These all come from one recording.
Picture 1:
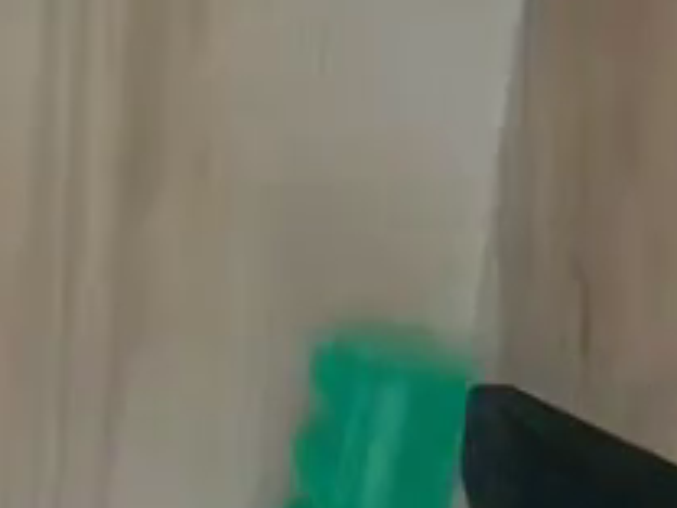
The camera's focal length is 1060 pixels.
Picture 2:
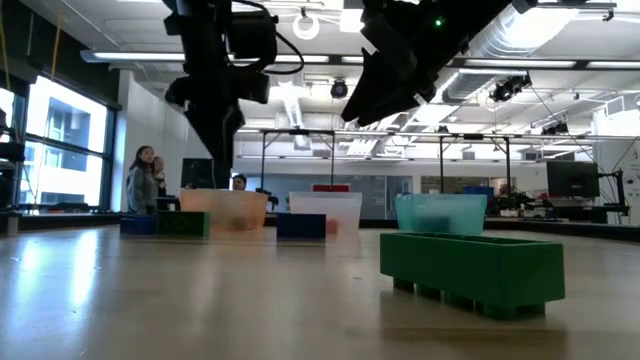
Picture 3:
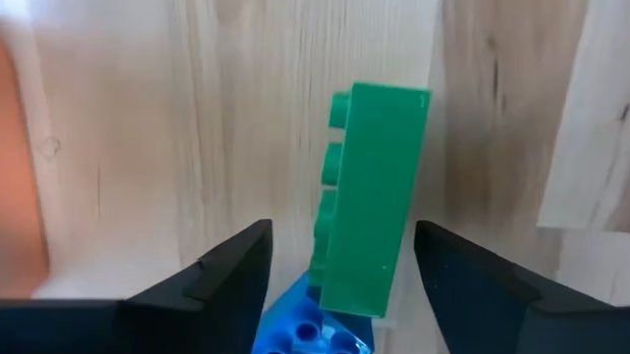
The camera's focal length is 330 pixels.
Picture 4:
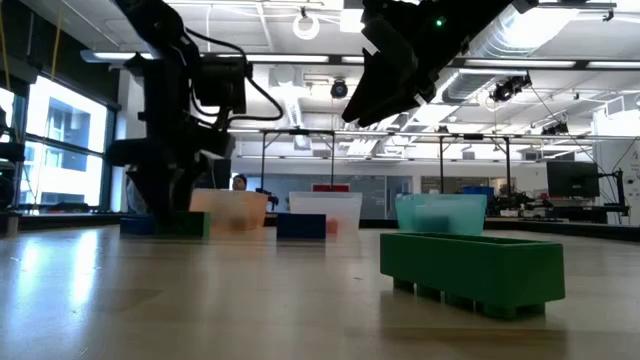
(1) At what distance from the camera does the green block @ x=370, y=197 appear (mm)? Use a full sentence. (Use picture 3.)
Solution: The camera is separated from the green block @ x=370, y=197 by 87 millimeters.
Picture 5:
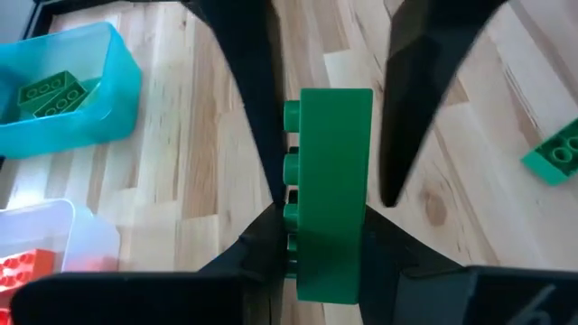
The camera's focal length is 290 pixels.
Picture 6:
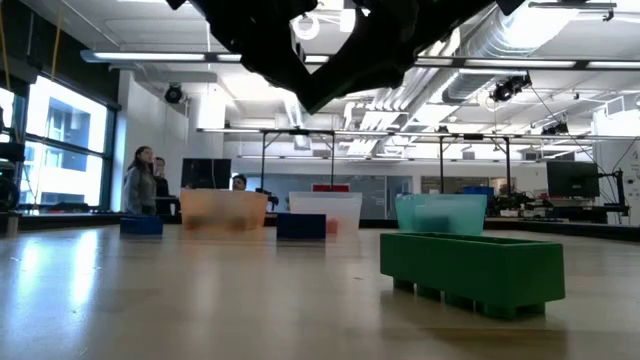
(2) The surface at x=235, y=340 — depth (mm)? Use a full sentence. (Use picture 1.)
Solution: The surface at x=235, y=340 is at a depth of 211 millimeters.
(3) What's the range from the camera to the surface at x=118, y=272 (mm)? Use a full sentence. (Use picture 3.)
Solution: Seen from the camera, the surface at x=118, y=272 lies at a depth of 144 millimeters.
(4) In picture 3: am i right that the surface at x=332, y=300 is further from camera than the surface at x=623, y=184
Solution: nope
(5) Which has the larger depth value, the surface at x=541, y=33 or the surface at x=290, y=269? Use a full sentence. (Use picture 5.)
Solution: Between the surface at x=541, y=33 and the surface at x=290, y=269, the object deeper in the scene is the surface at x=541, y=33.
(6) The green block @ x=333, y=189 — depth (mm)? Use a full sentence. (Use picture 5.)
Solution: Looking through the camera, the green block @ x=333, y=189 is about 81 millimeters away.
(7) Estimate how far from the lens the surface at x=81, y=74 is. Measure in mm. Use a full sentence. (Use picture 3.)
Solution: The camera is separated from the surface at x=81, y=74 by 121 millimeters.
